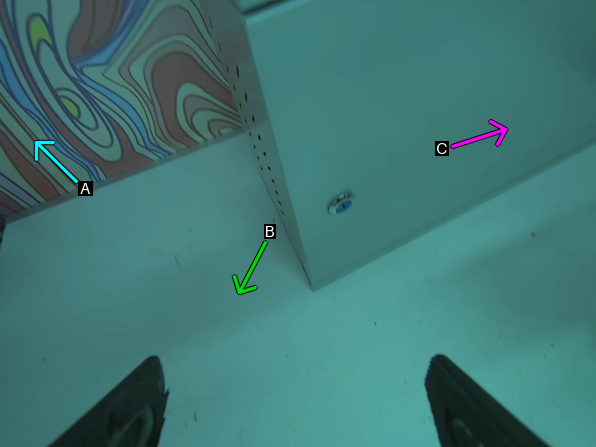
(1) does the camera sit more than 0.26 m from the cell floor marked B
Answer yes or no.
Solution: Yes
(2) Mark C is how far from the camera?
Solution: Looks like 0.276 m.
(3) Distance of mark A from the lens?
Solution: Around 0.473 m.
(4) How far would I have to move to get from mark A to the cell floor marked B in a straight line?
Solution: That's roughly 0.432 m.
